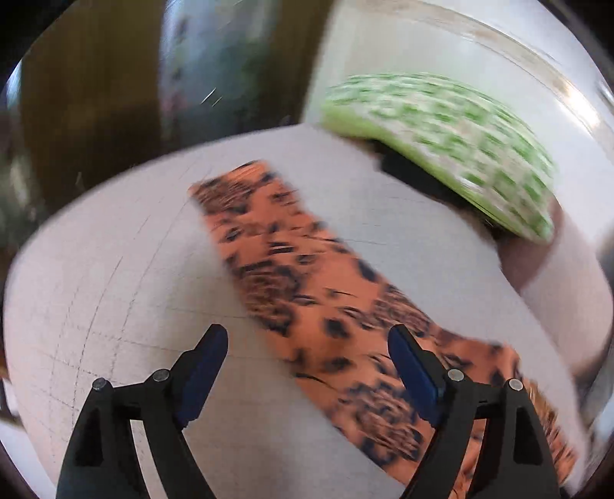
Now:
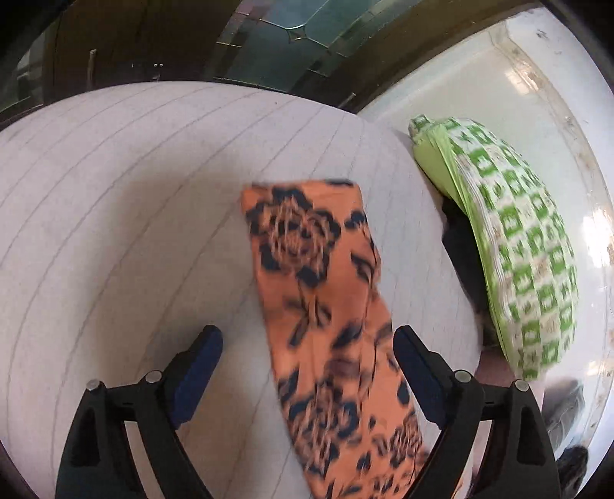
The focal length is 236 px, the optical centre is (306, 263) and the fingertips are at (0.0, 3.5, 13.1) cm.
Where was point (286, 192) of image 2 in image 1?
[214, 181]
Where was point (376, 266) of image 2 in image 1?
[292, 194]
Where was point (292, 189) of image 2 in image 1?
[219, 178]
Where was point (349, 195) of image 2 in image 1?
[259, 166]
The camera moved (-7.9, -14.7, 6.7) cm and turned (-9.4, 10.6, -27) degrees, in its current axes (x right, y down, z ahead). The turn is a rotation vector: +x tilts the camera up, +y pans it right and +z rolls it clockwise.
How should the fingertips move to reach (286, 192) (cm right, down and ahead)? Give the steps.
Same point in image 1: (214, 181)
Lens distortion: too large to triangulate
Depth ≈ 16.0 cm
Right of the camera ≈ -1.4 cm
Down from the camera ≈ -5.0 cm
Offset = (right, down, depth) - fingertips = (-1.4, -5.0, 16.0) - (0.0, 3.5, 13.1) = (-1.4, -8.5, 2.9) cm
Is that point where the fingertips would close? no
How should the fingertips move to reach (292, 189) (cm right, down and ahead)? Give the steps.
Same point in image 1: (219, 178)
Lens distortion: too large to triangulate
Depth ≈ 16.3 cm
Right of the camera ≈ -1.0 cm
Down from the camera ≈ -5.3 cm
Offset = (right, down, depth) - fingertips = (-1.0, -5.3, 16.3) - (0.0, 3.5, 13.1) = (-1.0, -8.8, 3.2) cm
Is that point where the fingertips would close? no
